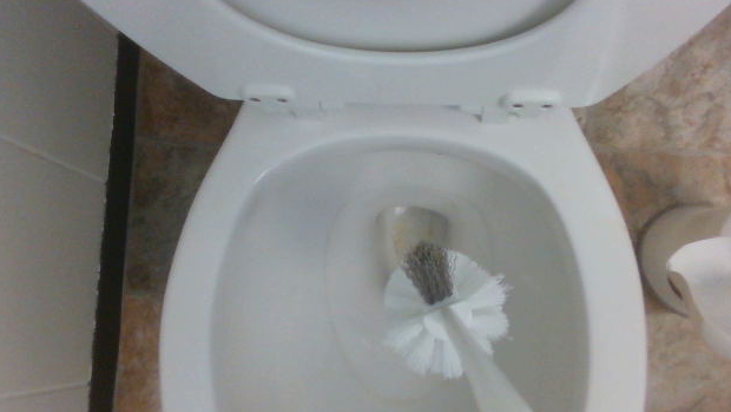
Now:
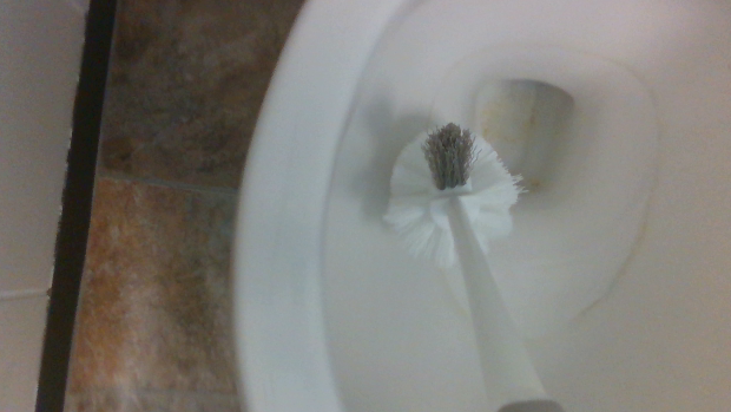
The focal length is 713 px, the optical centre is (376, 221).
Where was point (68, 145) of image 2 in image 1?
[99, 276]
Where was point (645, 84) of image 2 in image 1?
[481, 206]
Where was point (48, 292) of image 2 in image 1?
[89, 383]
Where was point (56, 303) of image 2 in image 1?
[96, 392]
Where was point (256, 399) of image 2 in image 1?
out of view
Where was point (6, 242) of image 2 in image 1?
[53, 352]
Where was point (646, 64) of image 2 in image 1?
[476, 193]
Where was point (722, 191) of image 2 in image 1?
[523, 284]
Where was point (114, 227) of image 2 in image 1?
[140, 330]
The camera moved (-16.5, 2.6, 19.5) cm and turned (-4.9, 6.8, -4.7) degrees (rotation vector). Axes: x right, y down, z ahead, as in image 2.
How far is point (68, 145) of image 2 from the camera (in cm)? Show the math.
Same point in image 1: (99, 276)
Lens distortion: small
Corrected for the turn = (99, 276) rotated by (4.9, -6.8, 4.7) degrees = (-4, 189)
Parallax in x = -4 − 68 = -72 px
Pixels from centre = -4 − 376 = -380 px
Depth = (focal length × move right − pixels from centre × move ahead) ÷ parallax = (713 × (-16.5) − (-380) × 19.5) ÷ (-72) = (-11764.5 − (-7410)) ÷ (-72) = -4354.5 ÷ (-72) = 60.5 cm
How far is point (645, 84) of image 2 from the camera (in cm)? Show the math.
Same point in image 1: (481, 206)
Lens distortion: small
Corrected for the turn = (481, 206) rotated by (4.9, -6.8, 4.7) degrees = (399, 150)
Parallax in x = 399 − 645 = -246 px
Pixels from centre = 399 − 376 = 23 px
Depth = (focal length × move right − pixels from centre × move ahead) ÷ parallax = (713 × (-16.5) − 23 × 19.5) ÷ (-246) = (-11764.5 − 448.5) ÷ (-246) = -12213 ÷ (-246) = 49.6 cm
